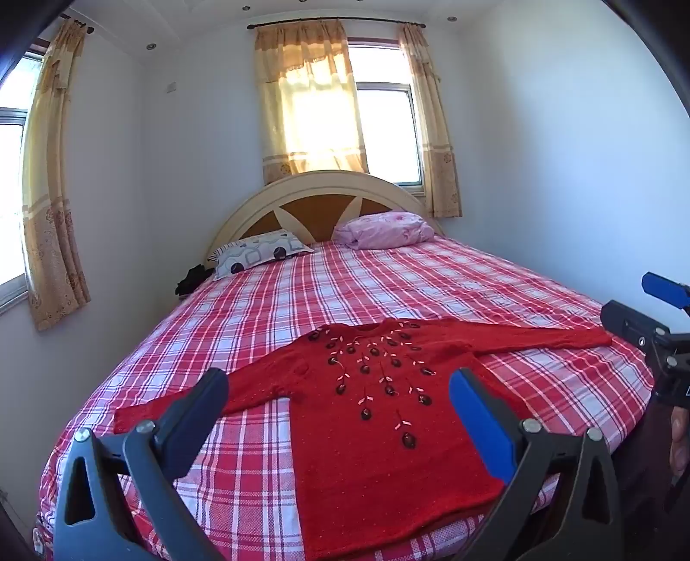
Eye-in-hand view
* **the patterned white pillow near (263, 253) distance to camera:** 1.42 meters.
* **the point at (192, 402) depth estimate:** 0.08 meters.
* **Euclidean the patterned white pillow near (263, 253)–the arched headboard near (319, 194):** 0.62 meters.
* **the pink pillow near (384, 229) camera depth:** 1.47 meters.
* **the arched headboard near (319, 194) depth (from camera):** 1.74 meters.
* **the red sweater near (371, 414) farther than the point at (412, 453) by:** 0.08 meters.
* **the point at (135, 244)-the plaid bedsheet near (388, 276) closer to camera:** The plaid bedsheet near (388, 276).
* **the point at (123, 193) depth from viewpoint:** 1.33 meters.
